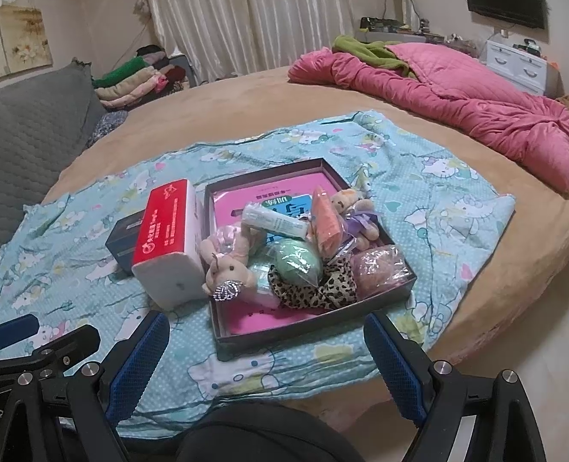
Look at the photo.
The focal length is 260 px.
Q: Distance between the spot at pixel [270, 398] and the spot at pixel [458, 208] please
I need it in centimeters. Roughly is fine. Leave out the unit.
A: 39
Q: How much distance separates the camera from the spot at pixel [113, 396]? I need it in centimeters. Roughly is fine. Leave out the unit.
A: 6
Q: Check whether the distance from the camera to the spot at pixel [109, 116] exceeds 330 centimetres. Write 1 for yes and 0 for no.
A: 0
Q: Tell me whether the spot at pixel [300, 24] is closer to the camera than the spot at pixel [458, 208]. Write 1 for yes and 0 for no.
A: 0
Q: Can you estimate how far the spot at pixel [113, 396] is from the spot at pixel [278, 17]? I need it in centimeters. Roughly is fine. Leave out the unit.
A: 324
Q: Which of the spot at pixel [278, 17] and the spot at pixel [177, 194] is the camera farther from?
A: spot at pixel [278, 17]
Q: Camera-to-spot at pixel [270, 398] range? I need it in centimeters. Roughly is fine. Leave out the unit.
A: 23
